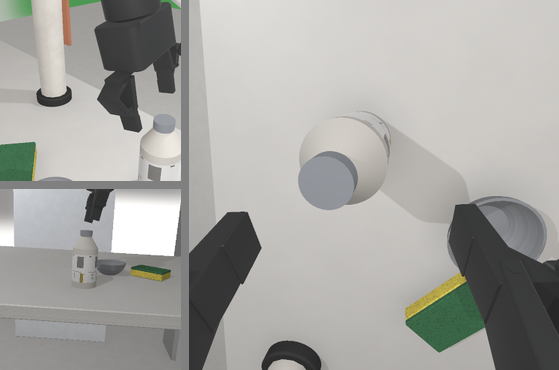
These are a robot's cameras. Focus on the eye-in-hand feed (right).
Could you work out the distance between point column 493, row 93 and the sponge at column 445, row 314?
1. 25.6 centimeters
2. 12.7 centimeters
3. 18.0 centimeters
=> 1
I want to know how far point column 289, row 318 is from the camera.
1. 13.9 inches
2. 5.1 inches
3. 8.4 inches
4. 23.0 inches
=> 1
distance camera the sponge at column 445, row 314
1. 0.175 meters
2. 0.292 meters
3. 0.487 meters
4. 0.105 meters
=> 2
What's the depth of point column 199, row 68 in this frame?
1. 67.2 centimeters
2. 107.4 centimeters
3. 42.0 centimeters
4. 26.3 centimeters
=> 2
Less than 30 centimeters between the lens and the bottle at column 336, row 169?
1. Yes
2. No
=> 1
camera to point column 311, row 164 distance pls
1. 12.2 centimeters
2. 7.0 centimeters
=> 1
